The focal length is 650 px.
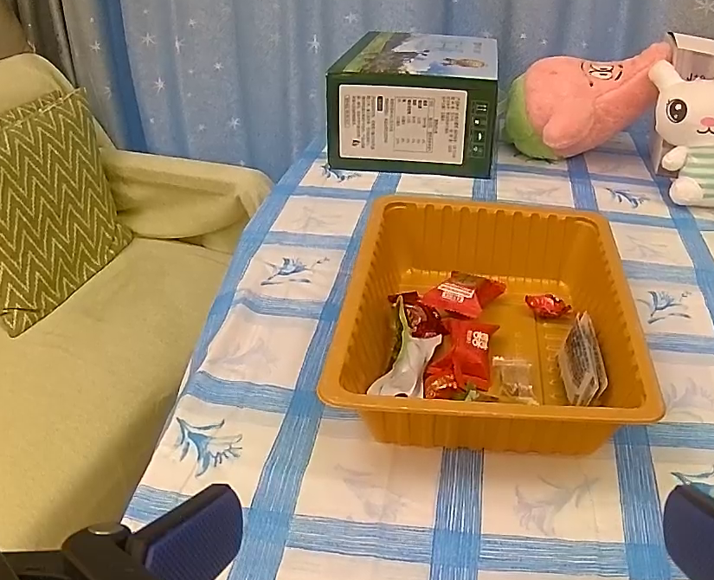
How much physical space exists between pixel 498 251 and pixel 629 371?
21.1 cm

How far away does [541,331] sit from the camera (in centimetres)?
53.3

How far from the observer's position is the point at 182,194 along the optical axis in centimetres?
132.3

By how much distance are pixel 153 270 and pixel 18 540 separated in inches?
25.31

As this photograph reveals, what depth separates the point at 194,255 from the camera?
1318mm

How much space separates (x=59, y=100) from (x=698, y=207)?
3.917 ft

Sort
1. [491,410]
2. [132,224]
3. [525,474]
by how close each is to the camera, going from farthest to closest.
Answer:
[132,224] > [525,474] > [491,410]

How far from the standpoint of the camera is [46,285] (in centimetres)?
116.8

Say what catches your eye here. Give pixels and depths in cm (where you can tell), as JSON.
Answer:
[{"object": "white packet", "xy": [402, 375], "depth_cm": 46.0}, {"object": "orange tray", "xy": [384, 271]}, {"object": "green box", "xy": [410, 106], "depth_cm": 74.9}, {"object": "dark sachet", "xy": [583, 362], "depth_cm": 43.8}, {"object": "white bunny toy", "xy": [709, 132], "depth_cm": 66.9}, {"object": "pink plush", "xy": [579, 106], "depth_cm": 76.1}]

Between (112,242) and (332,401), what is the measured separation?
3.529ft

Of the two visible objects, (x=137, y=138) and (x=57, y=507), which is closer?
(x=57, y=507)

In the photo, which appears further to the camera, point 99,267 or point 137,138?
point 137,138

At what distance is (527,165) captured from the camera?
0.82 meters

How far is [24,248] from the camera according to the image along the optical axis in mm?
1122

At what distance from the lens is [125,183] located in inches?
53.80

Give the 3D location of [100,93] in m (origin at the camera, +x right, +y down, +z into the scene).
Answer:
(-0.629, -0.474, 1.429)

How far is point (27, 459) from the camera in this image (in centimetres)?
87.4

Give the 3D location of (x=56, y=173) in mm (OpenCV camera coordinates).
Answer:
(-605, -236, 1180)
